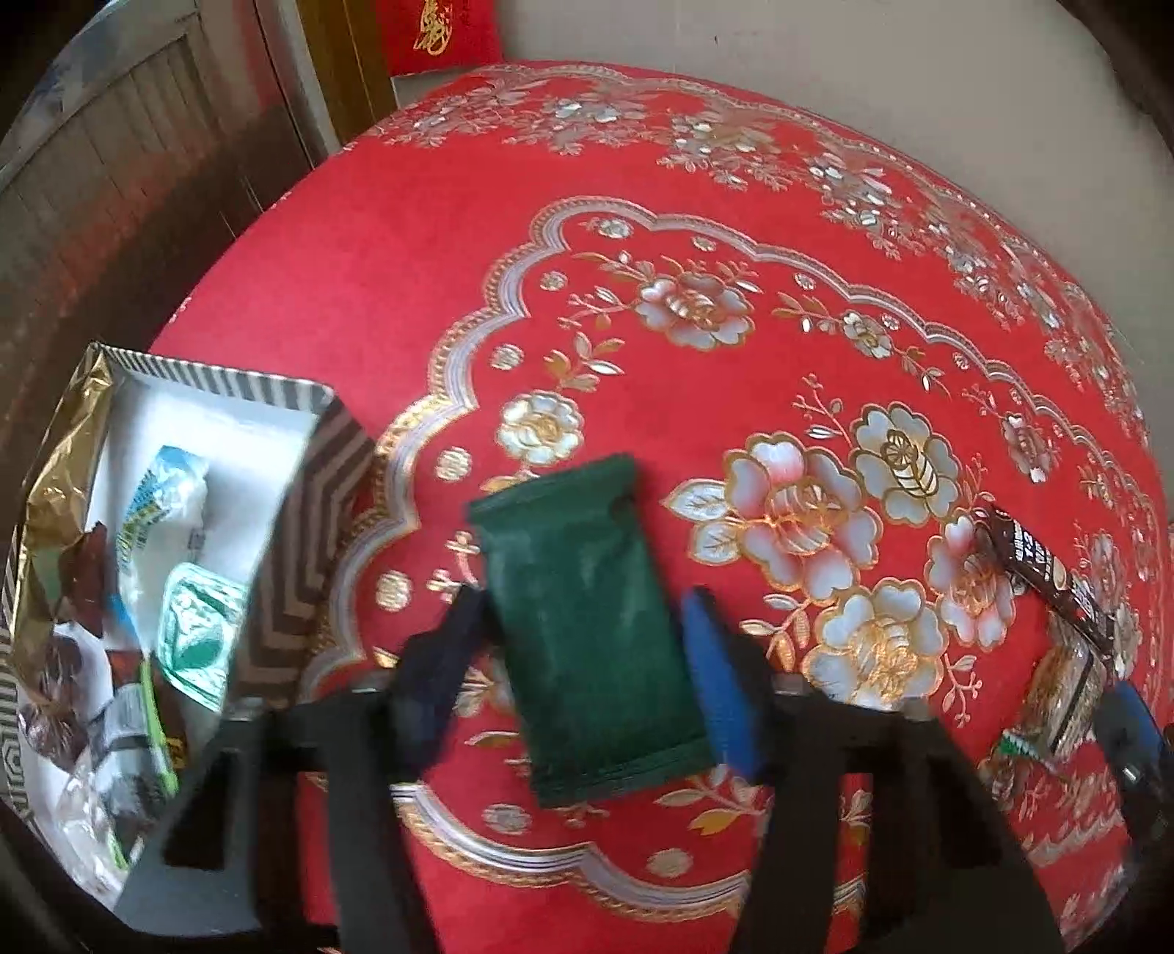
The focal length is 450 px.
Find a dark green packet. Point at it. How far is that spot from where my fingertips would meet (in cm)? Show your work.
Where the fingertips would meet: pixel (581, 602), depth ≈ 13.1 cm
Dark green packet: pixel (595, 624), depth ≈ 11.7 cm
Forward = object depth − fingertip depth = 11.7 − 13.1 = -1.4 cm
Right of the fingertips ≈ 0.4 cm
Down from the fingertips ≈ 0.3 cm
Total distance = √(forward² + right² + down²) = √((-1.4)² + 0.4² + 0.3²) = 1.5 cm
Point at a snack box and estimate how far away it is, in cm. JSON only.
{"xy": [290, 507], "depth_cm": 9.9}
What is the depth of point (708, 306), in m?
0.17
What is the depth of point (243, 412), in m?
0.13
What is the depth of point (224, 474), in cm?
13.5
